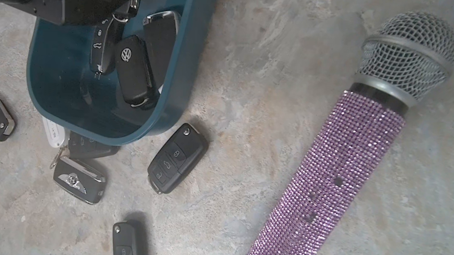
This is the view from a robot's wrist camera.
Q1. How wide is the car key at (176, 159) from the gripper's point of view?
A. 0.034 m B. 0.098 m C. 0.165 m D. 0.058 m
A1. A

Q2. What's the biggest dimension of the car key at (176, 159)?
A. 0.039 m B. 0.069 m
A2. B

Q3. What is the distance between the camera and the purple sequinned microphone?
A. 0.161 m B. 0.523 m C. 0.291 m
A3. A

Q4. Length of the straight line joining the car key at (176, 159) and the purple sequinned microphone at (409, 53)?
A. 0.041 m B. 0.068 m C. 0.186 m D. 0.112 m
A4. C

